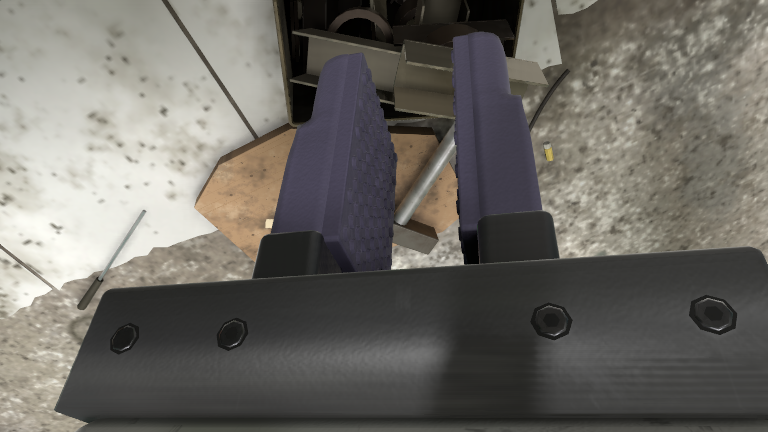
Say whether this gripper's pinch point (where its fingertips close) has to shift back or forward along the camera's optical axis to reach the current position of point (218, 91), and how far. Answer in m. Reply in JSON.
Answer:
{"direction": "forward", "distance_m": 0.330}

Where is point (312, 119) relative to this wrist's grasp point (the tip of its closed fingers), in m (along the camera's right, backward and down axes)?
(-0.025, 0.023, 0.008)

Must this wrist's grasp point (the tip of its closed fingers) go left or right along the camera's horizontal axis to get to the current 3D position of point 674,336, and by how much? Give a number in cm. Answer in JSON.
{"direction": "right", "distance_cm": 2.4}

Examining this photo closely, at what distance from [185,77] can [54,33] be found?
10.3 centimetres

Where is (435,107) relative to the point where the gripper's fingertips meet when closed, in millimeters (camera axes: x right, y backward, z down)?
(26, -212, -45)

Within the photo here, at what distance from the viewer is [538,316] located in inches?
2.43

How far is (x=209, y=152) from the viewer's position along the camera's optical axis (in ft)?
1.623

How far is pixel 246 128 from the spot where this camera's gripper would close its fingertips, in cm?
38.8

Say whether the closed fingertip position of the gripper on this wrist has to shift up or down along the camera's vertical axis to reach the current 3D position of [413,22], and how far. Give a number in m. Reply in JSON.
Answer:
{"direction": "up", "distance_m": 0.138}

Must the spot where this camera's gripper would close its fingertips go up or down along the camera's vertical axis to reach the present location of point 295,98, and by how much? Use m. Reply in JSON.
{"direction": "up", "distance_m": 0.073}

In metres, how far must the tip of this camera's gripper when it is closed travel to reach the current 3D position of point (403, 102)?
0.214

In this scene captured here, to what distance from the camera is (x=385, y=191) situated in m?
0.125

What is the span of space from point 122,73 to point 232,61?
0.095 metres

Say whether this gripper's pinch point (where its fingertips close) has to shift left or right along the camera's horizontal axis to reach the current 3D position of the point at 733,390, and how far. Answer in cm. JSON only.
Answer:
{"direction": "right", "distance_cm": 2.7}

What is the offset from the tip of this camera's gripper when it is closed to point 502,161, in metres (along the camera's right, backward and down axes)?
(0.011, 0.042, 0.019)

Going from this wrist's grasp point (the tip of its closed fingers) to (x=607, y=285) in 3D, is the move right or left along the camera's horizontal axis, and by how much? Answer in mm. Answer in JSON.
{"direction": "right", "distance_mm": 18}

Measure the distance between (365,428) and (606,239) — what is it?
0.656m

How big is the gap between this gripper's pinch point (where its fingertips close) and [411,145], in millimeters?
377

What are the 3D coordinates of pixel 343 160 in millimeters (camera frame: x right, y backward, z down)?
(-8, -96, -11)

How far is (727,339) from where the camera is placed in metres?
0.056
